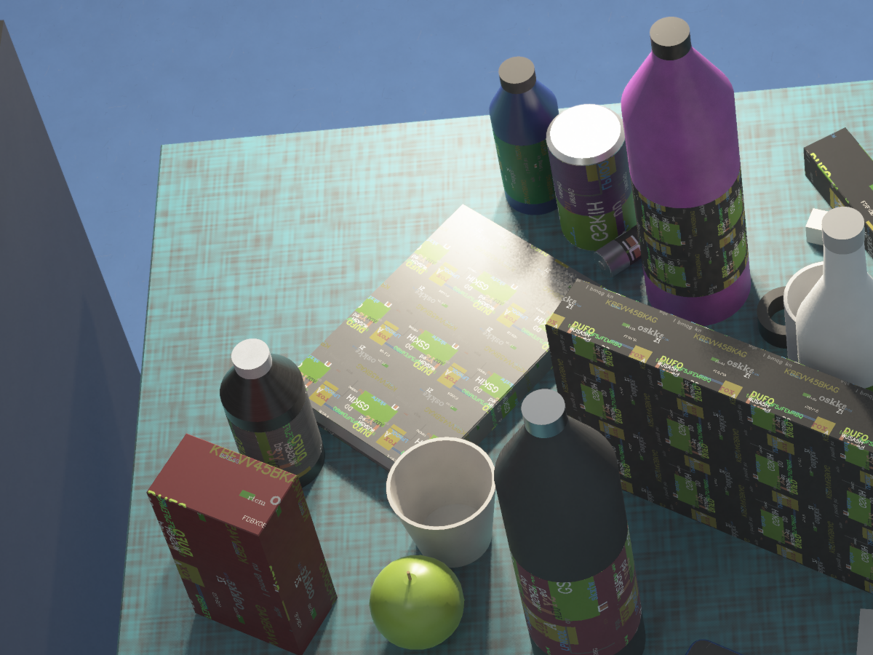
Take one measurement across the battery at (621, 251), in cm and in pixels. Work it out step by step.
Actual size ~ 4.0 cm
Endpoints: (599, 267), (638, 241)
Size in the image = sqrt((638 - 599)**2 + (267 - 241)**2) = 47 px
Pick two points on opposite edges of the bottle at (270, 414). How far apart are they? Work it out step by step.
Actual size ~ 6.6 cm
Endpoints: (230, 427), (309, 402)
Size in the image = sqrt((309 - 230)**2 + (427 - 402)**2) = 83 px
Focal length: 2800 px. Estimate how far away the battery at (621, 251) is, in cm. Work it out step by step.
Depth = focal length * actual size / size in the image = 2800 * 4.0 / 47 = 238.3 cm
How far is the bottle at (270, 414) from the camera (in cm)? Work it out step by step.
Depth = focal length * actual size / size in the image = 2800 * 6.6 / 83 = 222.7 cm
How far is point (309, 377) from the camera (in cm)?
231.6
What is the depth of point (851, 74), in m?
3.627
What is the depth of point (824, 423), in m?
2.011
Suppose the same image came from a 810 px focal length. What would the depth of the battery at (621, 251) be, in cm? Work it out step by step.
Depth = focal length * actual size / size in the image = 810 * 4.0 / 47 = 68.9 cm
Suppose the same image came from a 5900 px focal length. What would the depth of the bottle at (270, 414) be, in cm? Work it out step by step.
Depth = focal length * actual size / size in the image = 5900 * 6.6 / 83 = 469.2 cm
